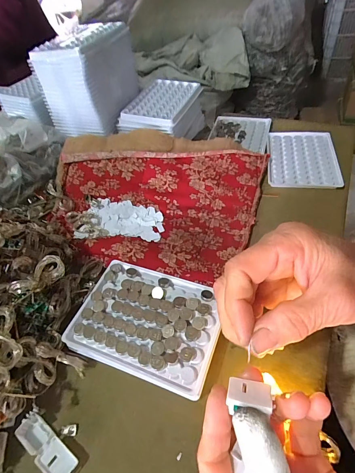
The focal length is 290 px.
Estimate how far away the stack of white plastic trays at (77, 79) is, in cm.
43.7
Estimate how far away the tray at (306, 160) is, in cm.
42.7
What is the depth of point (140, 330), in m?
0.260
